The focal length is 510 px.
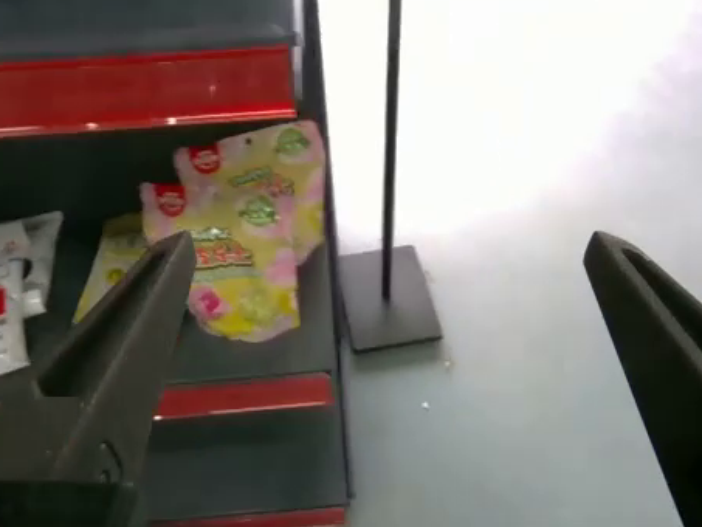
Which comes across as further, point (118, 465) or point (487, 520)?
point (487, 520)

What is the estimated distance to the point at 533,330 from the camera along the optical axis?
1.196 m

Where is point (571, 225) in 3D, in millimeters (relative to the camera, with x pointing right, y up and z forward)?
(592, 101, 1369)

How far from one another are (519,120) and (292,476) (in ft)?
4.119

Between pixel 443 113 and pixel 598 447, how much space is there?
1.056m

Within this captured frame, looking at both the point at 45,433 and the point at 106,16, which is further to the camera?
the point at 106,16

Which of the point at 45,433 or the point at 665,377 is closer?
the point at 45,433

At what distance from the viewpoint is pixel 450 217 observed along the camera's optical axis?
1393mm

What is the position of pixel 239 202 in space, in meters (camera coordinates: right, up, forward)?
(-0.117, 0.064, 0.538)

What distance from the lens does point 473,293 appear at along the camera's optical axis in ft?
4.126

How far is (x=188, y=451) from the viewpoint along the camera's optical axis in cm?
94.3

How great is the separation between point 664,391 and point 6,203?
869 mm

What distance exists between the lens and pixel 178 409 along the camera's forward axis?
0.618 m

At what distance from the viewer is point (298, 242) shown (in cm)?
65.8

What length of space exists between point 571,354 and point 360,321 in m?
0.485

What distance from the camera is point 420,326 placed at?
117.4 cm

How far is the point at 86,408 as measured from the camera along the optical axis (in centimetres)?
7.4
